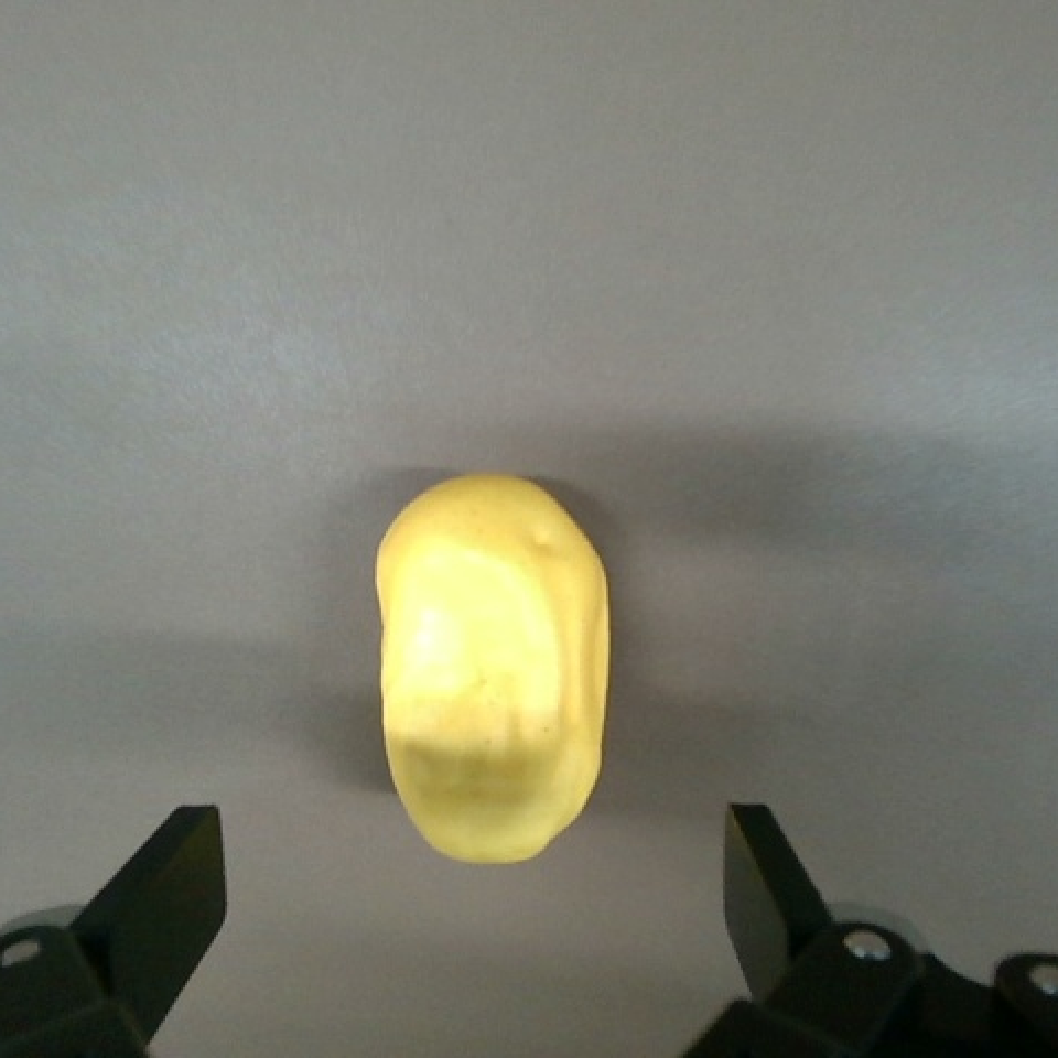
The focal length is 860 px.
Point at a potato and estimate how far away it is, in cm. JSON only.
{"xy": [490, 671], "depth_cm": 18.5}
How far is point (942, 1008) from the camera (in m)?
0.10
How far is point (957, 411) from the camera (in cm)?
22.7
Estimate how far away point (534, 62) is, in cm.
21.7
